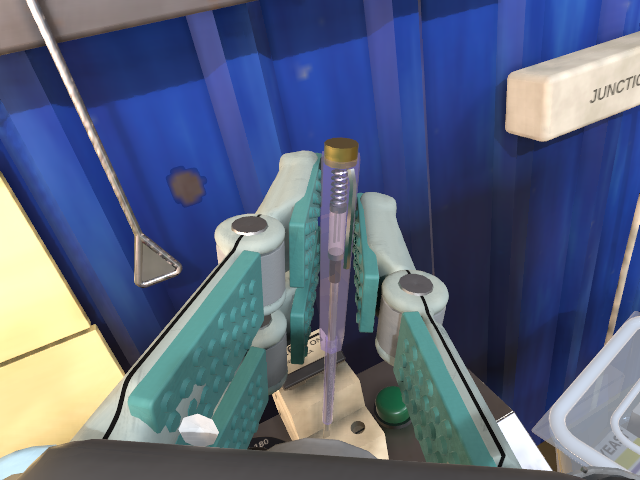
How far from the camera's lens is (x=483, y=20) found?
365mm

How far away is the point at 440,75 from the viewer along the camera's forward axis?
1.214 feet

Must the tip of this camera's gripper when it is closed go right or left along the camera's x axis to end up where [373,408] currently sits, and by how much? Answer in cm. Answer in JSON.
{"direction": "right", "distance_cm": 2.8}

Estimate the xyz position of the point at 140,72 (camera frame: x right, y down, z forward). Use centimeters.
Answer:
(-11.5, -10.7, 27.6)

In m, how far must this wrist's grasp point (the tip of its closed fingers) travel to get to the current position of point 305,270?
0.030

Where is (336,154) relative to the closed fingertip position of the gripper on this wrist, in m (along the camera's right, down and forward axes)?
(0.000, -0.025, -0.009)

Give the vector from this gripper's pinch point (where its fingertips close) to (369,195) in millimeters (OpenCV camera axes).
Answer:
(11, -14, 4)

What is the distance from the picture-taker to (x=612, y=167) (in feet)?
1.635

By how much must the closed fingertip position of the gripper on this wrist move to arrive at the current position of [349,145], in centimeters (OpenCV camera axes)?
(0.4, -2.8, -0.8)

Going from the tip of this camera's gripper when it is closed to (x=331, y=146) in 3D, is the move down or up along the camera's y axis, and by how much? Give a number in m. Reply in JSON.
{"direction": "up", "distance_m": 0.027}

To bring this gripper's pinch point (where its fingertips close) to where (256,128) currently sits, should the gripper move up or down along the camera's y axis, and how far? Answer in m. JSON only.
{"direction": "up", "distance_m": 0.079}

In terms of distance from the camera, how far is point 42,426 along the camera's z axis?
32.1cm

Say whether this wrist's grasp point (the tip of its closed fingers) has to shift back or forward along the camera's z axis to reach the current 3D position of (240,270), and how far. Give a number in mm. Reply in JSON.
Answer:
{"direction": "back", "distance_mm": 53}

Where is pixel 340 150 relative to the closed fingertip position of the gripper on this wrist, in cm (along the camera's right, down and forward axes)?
(0.1, -2.6, -1.0)

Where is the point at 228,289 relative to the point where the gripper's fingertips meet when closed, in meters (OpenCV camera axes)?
(-0.021, 0.008, -0.058)

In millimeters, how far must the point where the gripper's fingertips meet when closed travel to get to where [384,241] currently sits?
22

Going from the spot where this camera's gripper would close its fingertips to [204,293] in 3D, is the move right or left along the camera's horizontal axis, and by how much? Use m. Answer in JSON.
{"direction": "left", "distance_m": 0.025}
